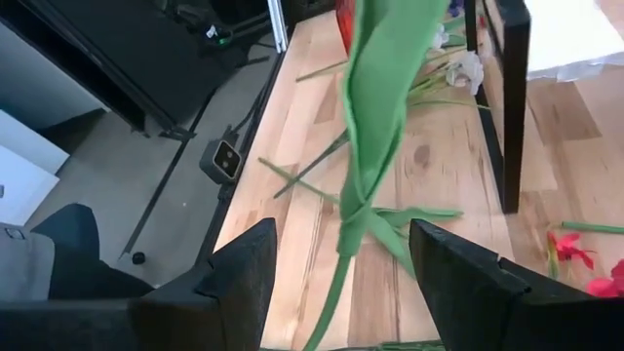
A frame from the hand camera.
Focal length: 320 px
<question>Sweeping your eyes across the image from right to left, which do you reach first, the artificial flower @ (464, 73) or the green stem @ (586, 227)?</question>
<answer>the green stem</answer>
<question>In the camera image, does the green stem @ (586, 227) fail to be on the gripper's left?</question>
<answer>yes</answer>
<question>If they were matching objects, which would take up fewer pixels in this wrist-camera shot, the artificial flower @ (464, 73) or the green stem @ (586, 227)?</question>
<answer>the artificial flower</answer>
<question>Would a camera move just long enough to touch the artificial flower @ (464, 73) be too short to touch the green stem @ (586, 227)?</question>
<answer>no</answer>
